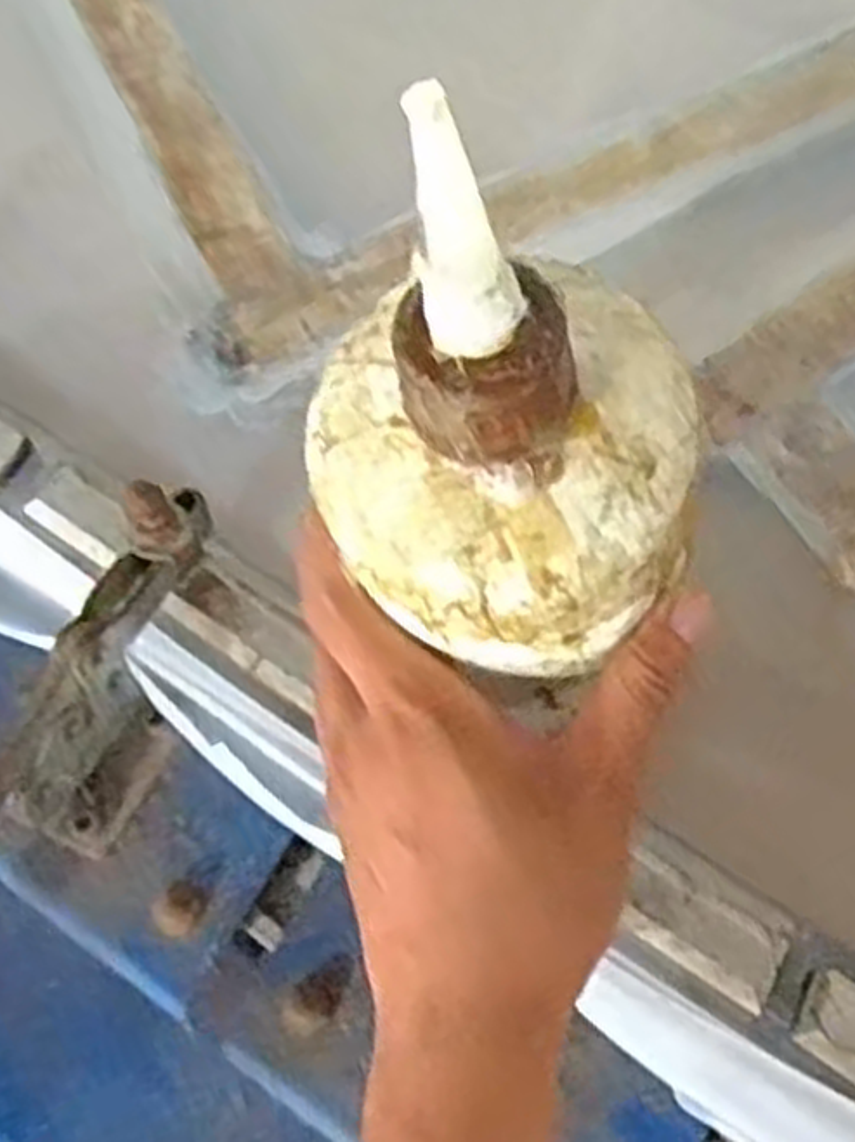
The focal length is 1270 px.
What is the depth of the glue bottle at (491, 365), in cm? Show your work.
Endpoints: (435, 79), (435, 651)
True size ≈ 12.7 cm
Apparent size = 651 − 79 = 572 px
Distance from the camera = focal length × true size / apparent size = 1270 × 12.7 / 572 = 28.2 cm
